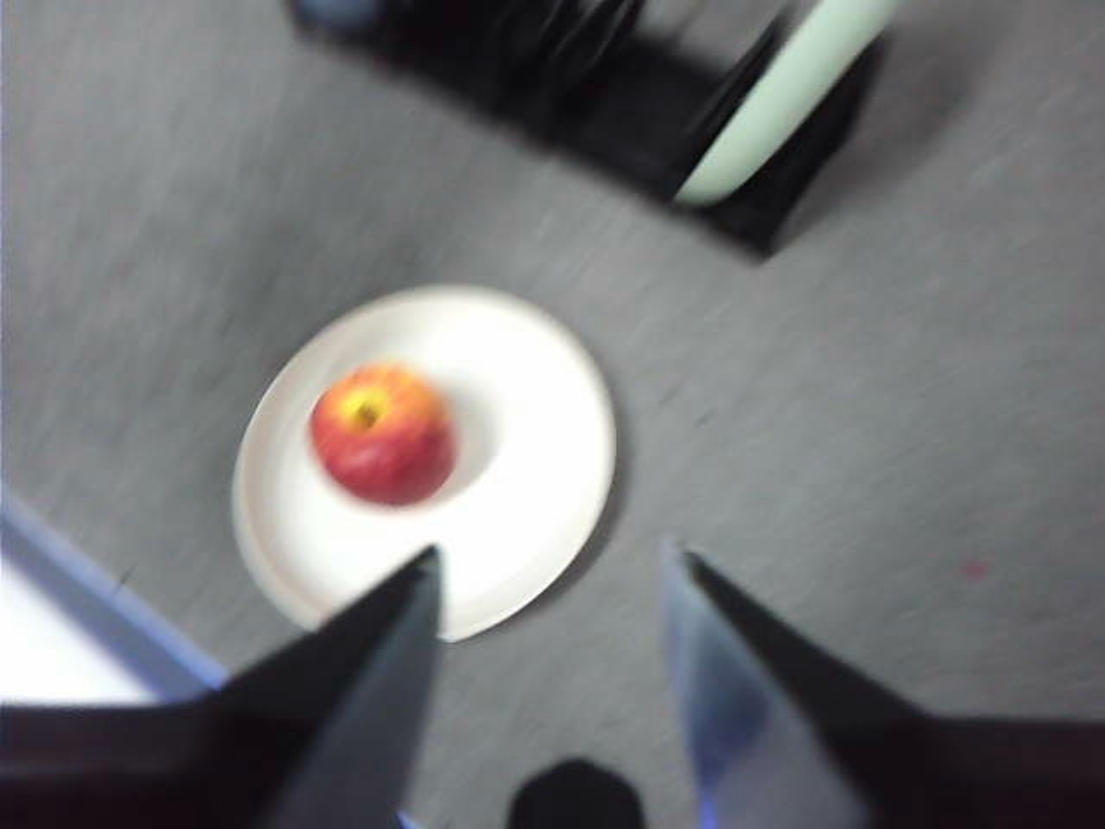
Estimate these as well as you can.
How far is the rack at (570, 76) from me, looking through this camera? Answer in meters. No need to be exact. 0.51 meters.
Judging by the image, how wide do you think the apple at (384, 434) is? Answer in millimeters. 75 millimeters.
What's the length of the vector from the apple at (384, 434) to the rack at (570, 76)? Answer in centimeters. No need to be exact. 28 centimeters.
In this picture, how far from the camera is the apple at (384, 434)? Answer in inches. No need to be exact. 15 inches.
